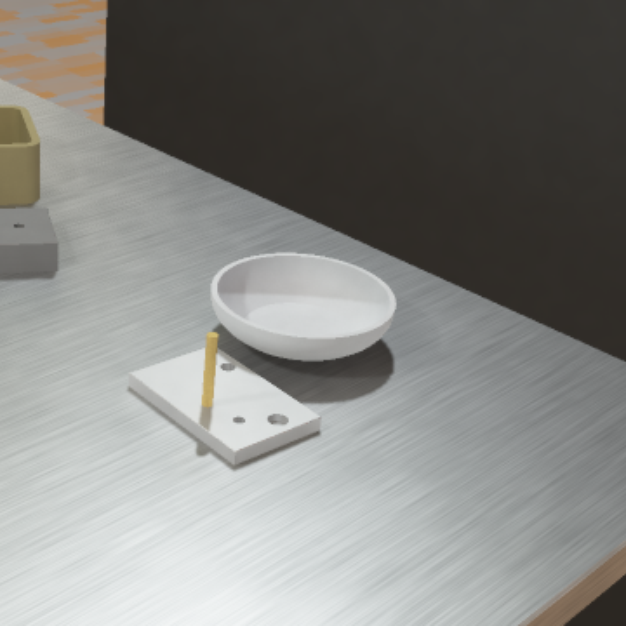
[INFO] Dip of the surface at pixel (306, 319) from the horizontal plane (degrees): 0
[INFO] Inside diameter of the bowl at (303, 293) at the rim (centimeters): 12.2
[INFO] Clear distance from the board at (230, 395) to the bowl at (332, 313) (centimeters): 1.3
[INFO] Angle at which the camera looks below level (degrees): 27
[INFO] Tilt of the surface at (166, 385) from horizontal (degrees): 1
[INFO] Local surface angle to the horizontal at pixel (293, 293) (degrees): 34
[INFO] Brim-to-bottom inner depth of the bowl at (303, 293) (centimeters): 2.9
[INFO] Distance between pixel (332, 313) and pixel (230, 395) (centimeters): 14.8
